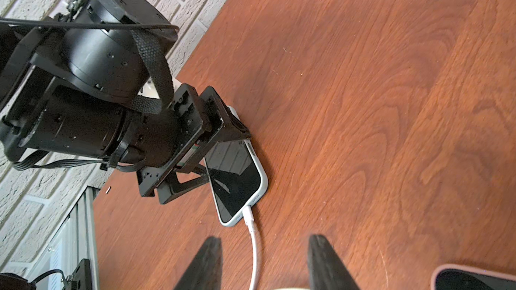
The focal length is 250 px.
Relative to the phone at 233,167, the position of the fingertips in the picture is lower.
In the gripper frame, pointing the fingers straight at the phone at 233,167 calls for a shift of 0.043 m left and 0.108 m down.
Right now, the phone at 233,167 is 0.215 m from the gripper tips.
